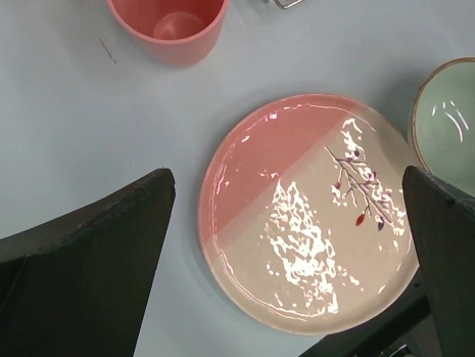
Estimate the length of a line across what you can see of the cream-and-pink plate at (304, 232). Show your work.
Real size ≈ 20.6 cm
Edge pixels: (306, 95), (309, 334)
Size in the image = √((309 - 306)² + (334 - 95)²) = 239 px
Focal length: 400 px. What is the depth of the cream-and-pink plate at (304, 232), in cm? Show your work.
Distance = focal length × real size / size in the image = 400 × 20.6 / 239 = 34.5 cm
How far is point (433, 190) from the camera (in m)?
0.118
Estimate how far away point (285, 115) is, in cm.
35.6
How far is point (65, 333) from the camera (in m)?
0.080
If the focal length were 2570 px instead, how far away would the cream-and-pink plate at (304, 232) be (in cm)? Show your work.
Distance = focal length × real size / size in the image = 2570 × 20.6 / 239 = 221.5 cm
